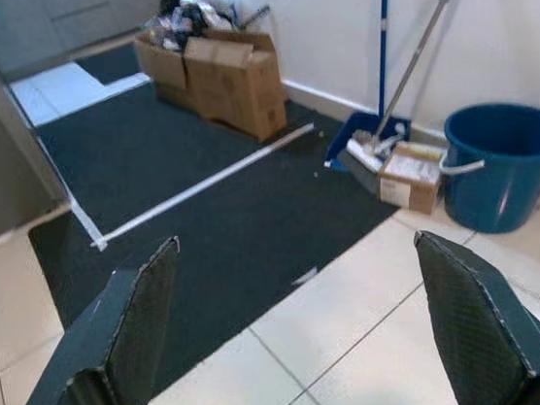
Point (383, 0) — depth? Roughly is fine.
=> 1118 mm
Point (55, 320) — depth? Roughly is fine.
=> 973 mm
Point (251, 89) — depth? Roughly is fine.
=> 1331 mm
Point (118, 385) — depth? Roughly is fine.
=> 69 mm
Point (493, 198) — depth? Roughly is fine.
=> 932 mm
Point (490, 293) — depth? Roughly is fine.
=> 77 mm
Let me know the depth of point (454, 12). Roughly is fine.
=> 1008 mm
